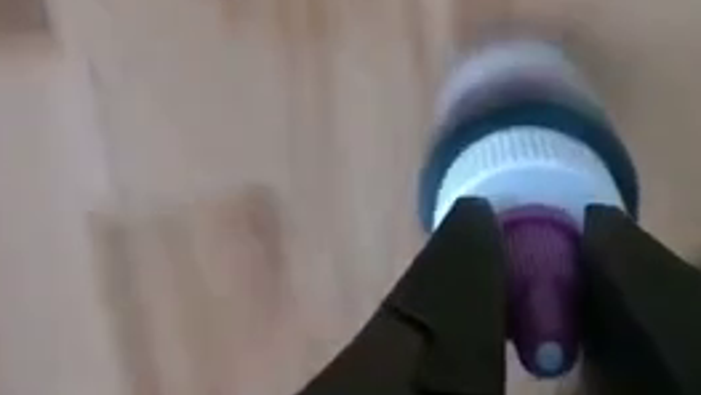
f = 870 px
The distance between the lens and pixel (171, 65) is 0.198 meters.
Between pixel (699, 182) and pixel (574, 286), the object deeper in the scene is pixel (699, 182).
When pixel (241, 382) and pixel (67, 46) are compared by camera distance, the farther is pixel (241, 382).
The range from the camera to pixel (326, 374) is 0.068 meters.
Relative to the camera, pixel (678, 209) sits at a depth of 0.216 meters.
